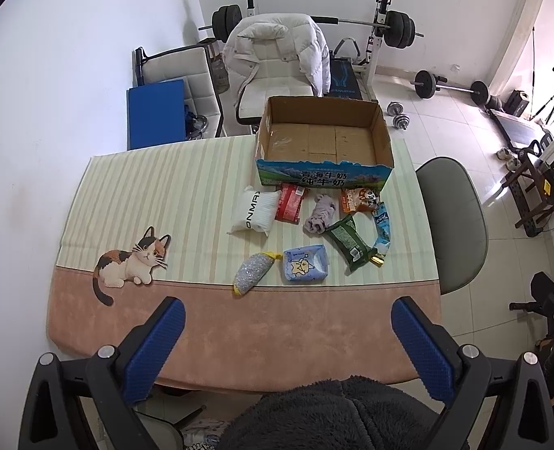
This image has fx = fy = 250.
I'd like the distance from the camera to the blue tissue pack at (305, 263).
54.6 centimetres
Tell me how far into the scene the desk at (82, 314) sits, measured from the camera.
54.3 centimetres
Estimate the distance that separates the blue tissue pack at (305, 263) and the green bag at (350, 241).
11.4 centimetres
Measure the white pack at (253, 212) to the red packet at (291, 202), straight line.
10.2 centimetres
i need the depth for the purple cloth at (321, 214)
58.9 centimetres
